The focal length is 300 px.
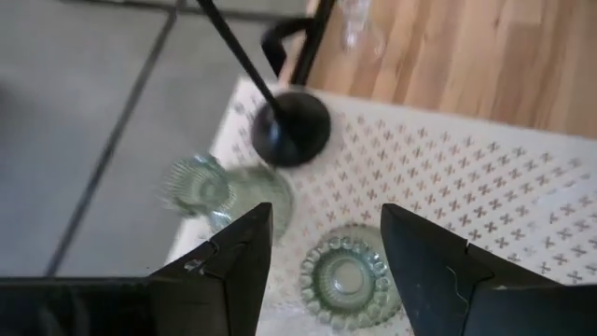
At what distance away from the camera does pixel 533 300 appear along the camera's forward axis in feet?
0.148

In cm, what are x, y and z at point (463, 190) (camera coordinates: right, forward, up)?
(10.5, 19.5, -1.3)

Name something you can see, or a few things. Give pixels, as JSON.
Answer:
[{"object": "clear glass candle stick holder", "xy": [350, 280]}]

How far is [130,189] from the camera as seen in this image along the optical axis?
1.461 metres

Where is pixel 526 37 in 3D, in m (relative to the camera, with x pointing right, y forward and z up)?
(0.271, 0.358, 0.160)

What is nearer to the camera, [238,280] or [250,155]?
[238,280]

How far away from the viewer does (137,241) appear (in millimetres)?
1380

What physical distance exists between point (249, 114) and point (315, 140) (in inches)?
2.50

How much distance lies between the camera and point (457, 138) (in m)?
0.204

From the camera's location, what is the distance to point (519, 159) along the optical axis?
0.625ft

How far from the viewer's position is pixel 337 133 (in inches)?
8.91

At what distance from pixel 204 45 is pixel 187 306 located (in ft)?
5.663

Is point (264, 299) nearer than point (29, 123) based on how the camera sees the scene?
Yes

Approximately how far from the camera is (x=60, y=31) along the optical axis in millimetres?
1920

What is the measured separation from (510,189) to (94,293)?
218 mm

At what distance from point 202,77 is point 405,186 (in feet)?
4.922

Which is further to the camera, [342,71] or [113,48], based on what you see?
[113,48]

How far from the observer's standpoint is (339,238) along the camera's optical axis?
0.206m
